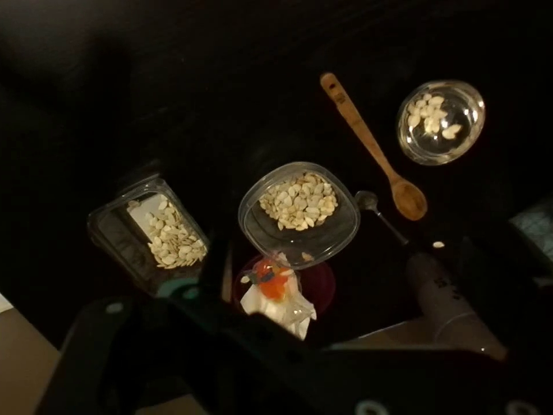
Give the depth of the wooden spoon at (x=366, y=138) relative to the camera. Use a full sentence.
The camera is separated from the wooden spoon at (x=366, y=138) by 651 mm.
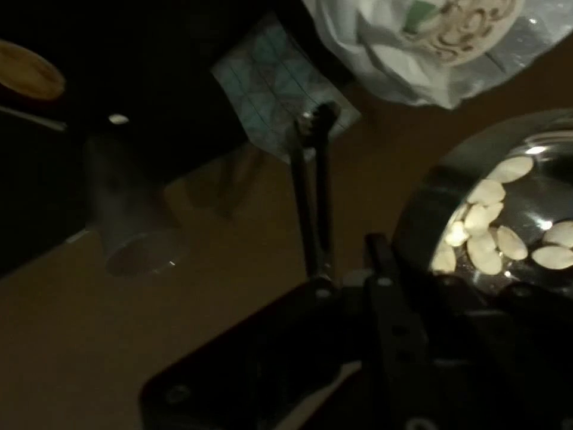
Give the depth of the point at (x=5, y=214) relative to the camera. Use a full sentence.
The camera is separated from the point at (x=5, y=214) by 601 mm.
